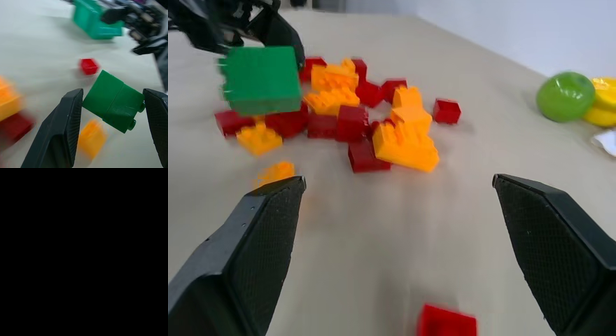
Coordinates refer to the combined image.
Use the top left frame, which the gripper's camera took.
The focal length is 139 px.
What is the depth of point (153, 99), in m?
0.086
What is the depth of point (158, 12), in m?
0.245
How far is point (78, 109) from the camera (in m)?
0.089
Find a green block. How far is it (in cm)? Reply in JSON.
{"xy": [114, 101], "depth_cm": 10.0}
